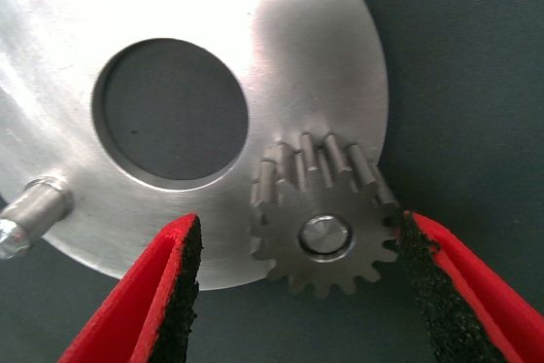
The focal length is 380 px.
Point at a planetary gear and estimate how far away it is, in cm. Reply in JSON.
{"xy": [322, 225], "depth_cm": 9.8}
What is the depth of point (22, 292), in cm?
15.2
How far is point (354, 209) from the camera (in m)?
0.096
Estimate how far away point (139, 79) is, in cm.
11.9
